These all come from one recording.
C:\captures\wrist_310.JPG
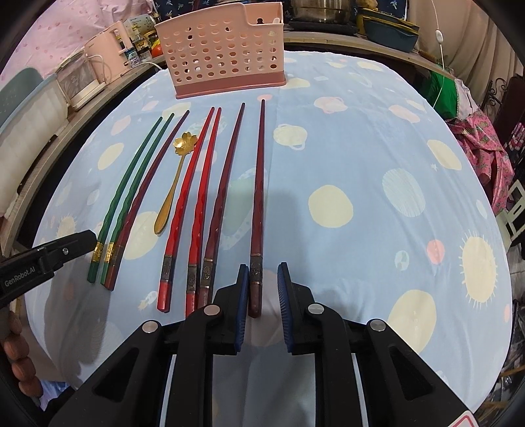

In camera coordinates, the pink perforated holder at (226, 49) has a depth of 0.208 m.
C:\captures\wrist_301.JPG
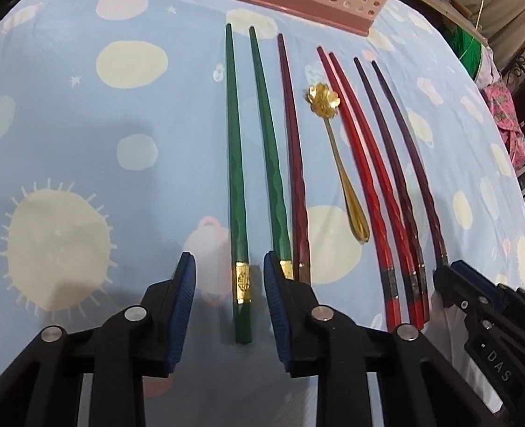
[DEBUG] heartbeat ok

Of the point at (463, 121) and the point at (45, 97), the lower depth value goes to the point at (45, 97).
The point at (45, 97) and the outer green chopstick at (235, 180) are 0.138 m apart.
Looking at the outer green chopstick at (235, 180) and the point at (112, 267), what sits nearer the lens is the point at (112, 267).
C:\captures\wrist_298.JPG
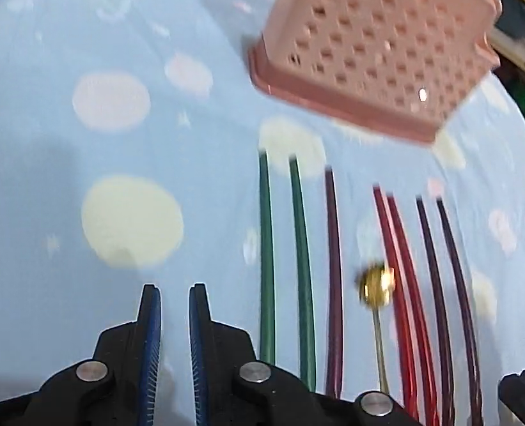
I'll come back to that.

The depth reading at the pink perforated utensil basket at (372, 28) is 0.237 m.
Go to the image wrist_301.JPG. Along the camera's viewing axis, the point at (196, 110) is 0.167 m out.
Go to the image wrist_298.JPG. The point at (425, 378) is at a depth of 0.210 m.
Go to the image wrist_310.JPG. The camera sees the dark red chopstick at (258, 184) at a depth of 0.160 m.
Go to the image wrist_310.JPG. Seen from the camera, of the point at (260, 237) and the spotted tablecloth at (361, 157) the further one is the spotted tablecloth at (361, 157).
